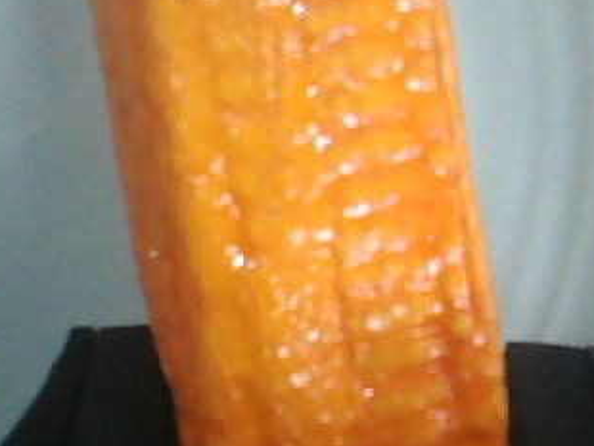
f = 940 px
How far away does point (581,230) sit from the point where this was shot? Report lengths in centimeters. About 14.6 cm
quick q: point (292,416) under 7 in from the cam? Yep
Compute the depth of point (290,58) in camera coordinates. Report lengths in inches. About 3.3 in
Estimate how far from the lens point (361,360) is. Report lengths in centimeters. About 8.6 cm
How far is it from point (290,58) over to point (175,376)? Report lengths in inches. About 1.2 in
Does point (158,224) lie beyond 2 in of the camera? Yep
